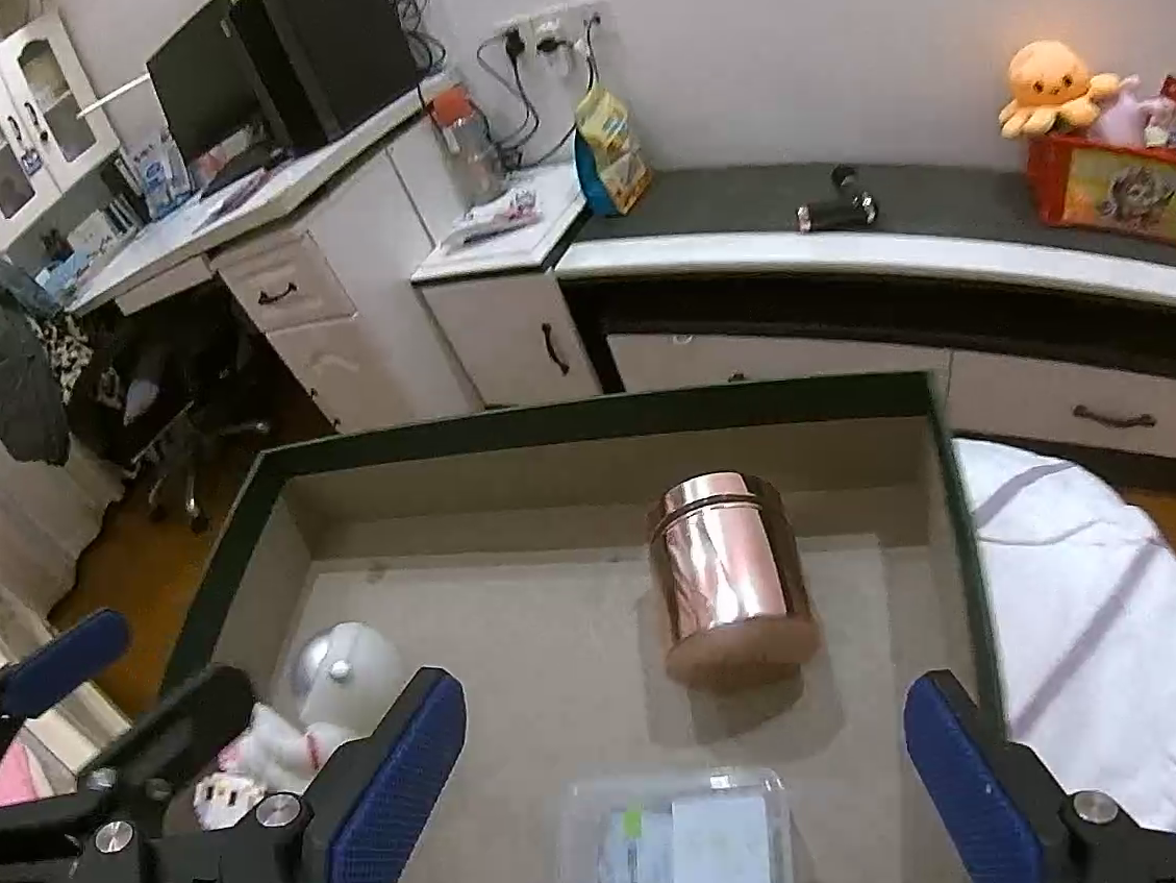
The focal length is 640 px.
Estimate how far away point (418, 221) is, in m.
1.06
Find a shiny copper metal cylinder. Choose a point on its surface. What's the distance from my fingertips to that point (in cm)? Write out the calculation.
Where the fingertips would meet: at (686, 687), depth ≈ 12.9 cm
Shiny copper metal cylinder: at (720, 535), depth ≈ 17.9 cm
Forward = object depth - fingertip depth = 17.9 - 12.9 = 5.0 cm
Right of the fingertips ≈ 1.0 cm
Down from the fingertips ≈ -2.9 cm
Total distance = √(forward² + right² + down²) = √(5.0² + 1.0² + (-2.9)²) = 5.9 cm
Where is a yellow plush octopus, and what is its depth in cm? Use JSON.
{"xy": [1055, 89], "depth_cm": 67.2}
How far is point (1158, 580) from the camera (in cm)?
18.0
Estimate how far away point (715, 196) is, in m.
1.05
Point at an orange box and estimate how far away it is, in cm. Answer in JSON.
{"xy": [1142, 192], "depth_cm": 70.9}
